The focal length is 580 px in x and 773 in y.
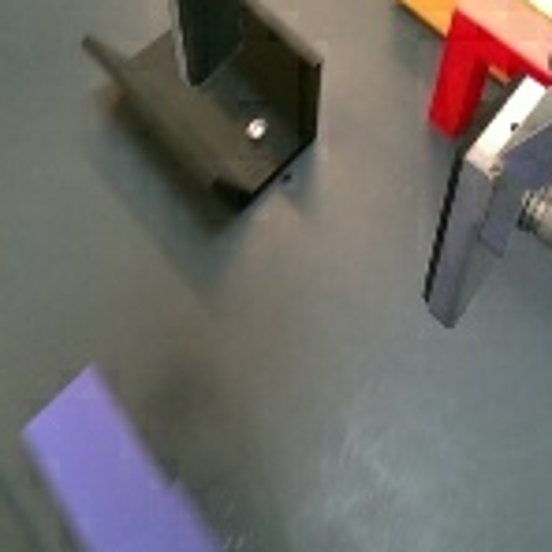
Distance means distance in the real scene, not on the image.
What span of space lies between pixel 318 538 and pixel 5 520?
0.462ft

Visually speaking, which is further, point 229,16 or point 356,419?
point 356,419

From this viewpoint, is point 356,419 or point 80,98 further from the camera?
point 80,98

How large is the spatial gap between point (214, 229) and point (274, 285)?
0.045 metres

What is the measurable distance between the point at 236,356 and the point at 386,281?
9.0 cm

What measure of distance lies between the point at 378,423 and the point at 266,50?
181mm

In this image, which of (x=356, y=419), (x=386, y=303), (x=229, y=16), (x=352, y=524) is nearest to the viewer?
(x=229, y=16)

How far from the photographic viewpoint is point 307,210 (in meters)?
0.349

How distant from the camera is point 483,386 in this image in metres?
0.301

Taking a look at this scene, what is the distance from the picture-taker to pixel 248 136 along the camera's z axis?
1.189 ft

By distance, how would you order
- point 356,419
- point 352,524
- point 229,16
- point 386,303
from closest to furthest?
point 229,16 → point 352,524 → point 356,419 → point 386,303

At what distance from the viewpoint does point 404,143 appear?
37.2 cm

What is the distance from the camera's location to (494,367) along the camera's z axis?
306mm

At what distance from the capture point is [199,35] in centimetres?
17.9

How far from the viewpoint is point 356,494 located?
27.7 cm

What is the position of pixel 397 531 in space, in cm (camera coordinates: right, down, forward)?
(5.7, 9.0, 27.0)

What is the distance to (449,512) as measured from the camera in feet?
0.898

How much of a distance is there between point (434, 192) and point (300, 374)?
0.413ft

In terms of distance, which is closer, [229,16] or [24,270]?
[229,16]

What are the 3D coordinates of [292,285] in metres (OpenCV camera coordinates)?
(0.010, 0.004, 0.326)

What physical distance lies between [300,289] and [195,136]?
3.80 inches

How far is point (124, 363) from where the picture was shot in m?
0.305

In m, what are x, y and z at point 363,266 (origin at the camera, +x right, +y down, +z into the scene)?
(0.050, -0.004, 0.332)
